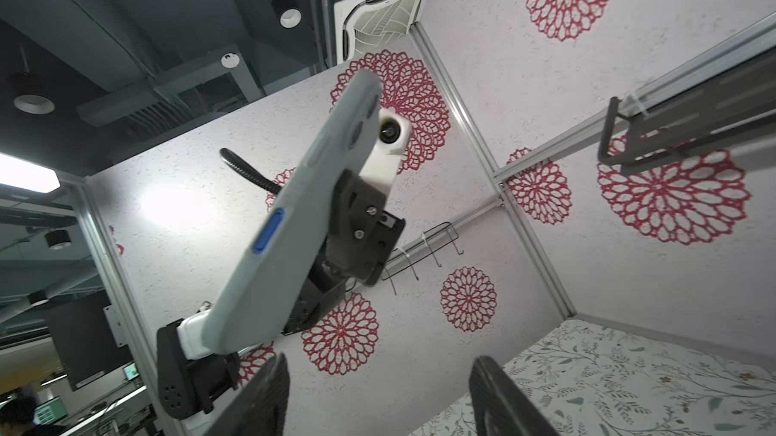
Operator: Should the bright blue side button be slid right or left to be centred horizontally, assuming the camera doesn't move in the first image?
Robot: right
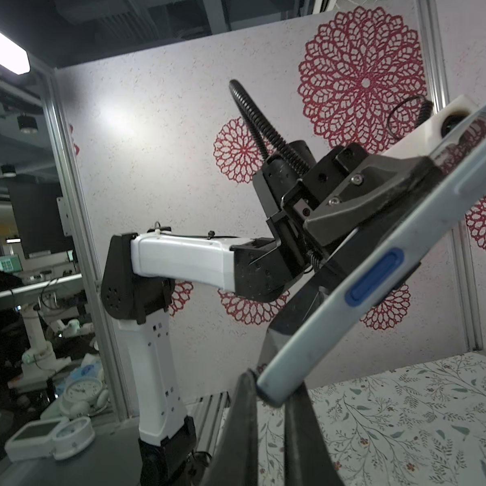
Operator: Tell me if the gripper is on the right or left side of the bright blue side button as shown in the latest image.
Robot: left
